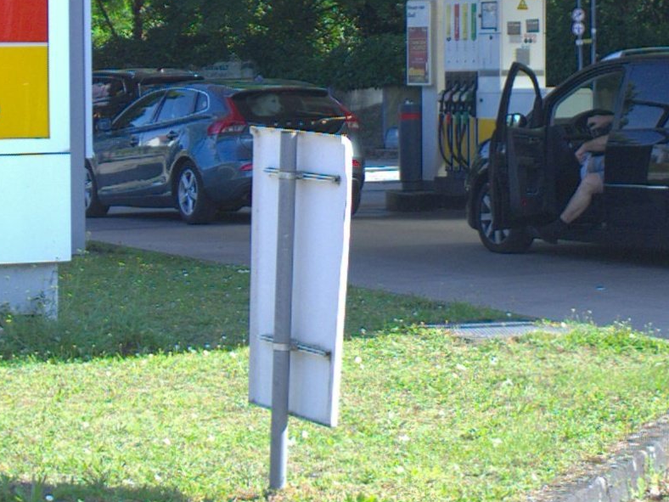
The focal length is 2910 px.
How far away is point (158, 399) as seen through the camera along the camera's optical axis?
44.2 ft

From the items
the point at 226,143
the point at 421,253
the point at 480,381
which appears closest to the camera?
the point at 480,381

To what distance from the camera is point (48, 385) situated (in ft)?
45.5

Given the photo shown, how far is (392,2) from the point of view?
159 feet

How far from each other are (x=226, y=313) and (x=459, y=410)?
4.48m

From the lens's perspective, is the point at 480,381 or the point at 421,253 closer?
the point at 480,381

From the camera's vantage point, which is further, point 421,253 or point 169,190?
point 169,190

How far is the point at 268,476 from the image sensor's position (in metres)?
11.0

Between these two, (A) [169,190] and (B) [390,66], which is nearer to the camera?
(A) [169,190]

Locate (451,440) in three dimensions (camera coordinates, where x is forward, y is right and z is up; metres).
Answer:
(12.21, 0.48, -0.78)

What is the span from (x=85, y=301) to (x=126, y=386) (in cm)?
253

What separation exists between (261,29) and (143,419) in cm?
3522

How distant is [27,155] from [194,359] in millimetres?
1662

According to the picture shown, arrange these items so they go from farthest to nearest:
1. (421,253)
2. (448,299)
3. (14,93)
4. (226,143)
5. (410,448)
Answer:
(226,143) → (421,253) → (448,299) → (14,93) → (410,448)

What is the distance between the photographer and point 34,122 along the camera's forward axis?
16.0 meters

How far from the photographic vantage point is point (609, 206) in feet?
71.8

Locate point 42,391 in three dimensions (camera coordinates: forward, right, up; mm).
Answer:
(13629, -1373, -653)

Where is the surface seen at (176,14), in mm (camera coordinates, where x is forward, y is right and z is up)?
(55044, -2998, 4455)

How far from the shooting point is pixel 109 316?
17.5m

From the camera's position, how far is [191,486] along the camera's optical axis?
10.8 meters

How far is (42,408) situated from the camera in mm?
12958

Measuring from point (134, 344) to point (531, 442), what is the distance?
13.0 feet

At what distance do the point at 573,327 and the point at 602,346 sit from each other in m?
0.75
